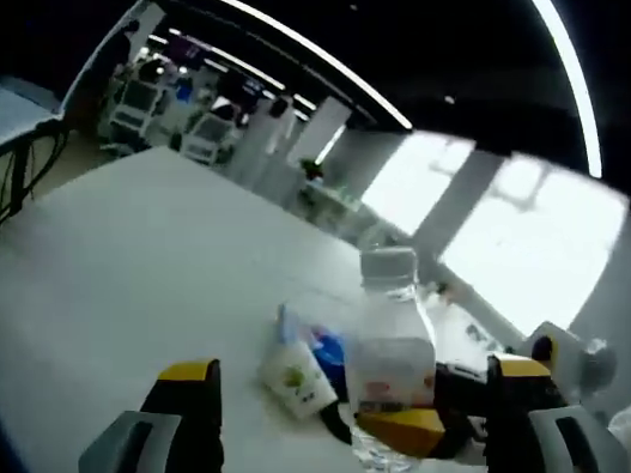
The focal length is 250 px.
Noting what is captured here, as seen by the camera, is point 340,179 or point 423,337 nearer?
point 423,337

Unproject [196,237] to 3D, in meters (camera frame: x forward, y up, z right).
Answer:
(0.481, 0.001, -0.243)

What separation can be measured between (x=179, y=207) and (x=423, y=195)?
3521 millimetres

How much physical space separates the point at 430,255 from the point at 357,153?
3513 millimetres

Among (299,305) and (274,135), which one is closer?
(299,305)

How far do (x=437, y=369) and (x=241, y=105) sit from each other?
3405 millimetres

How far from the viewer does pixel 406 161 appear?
4.113 meters

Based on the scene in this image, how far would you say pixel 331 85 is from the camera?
4619 mm

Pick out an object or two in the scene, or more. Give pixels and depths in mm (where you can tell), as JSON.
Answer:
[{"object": "white table", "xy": [117, 270]}, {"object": "paper cup", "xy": [297, 381], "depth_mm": 241}, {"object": "blue packet", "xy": [325, 345], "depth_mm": 349}]

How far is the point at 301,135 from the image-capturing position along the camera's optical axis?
5.379 m

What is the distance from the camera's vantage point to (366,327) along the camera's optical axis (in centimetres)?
12.8

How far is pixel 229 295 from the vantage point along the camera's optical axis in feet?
1.276

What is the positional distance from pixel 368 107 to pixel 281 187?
4486 millimetres

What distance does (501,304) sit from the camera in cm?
192.9

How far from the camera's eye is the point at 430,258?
9.611ft

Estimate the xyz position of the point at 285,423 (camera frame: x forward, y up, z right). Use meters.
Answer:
(0.228, -0.207, -0.040)

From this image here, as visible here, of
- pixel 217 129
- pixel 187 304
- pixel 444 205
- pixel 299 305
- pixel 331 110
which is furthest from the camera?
pixel 331 110

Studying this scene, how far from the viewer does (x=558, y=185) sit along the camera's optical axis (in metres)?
1.711
